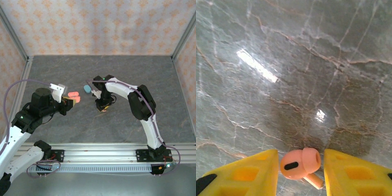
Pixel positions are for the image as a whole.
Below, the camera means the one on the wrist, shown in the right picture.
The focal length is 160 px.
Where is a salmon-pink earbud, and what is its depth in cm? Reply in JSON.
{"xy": [299, 164], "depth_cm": 8.6}
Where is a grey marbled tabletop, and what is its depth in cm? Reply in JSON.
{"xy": [351, 102], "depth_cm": 7.2}
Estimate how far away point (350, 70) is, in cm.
6.5
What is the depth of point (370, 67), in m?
0.06
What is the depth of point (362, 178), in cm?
7.1
